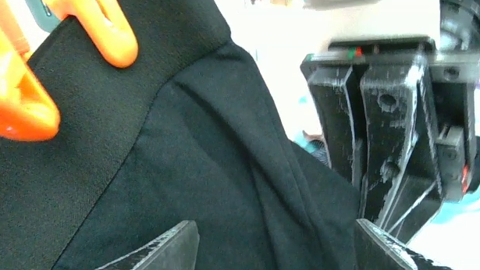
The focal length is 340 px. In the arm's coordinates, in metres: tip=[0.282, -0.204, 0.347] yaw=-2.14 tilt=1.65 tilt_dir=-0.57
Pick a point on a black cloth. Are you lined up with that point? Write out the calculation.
Black cloth: at (200, 191)
Going straight down, the gripper lands at: (274, 226)
Error right in the picture ≈ -0.028 m
Error up in the picture ≈ 0.002 m
Picture right, in the arm's axes = (cos(yaw), sin(yaw)) = (cos(-2.14), sin(-2.14)) = (-0.539, -0.842)
Picture up, in the arm's axes = (-sin(yaw), cos(yaw)) = (0.842, -0.539)
Move = error right × picture right + error up × picture up = -0.028 × (-0.539, -0.842) + 0.002 × (0.842, -0.539) = (0.017, 0.022) m
New position = tip + move = (0.282, -0.204) + (0.017, 0.022) = (0.299, -0.182) m
Distance to move = √(0.017² + 0.022²) = 0.028 m
Lined up (within 0.02 m)? 0.028 ≥ 0.02, so no
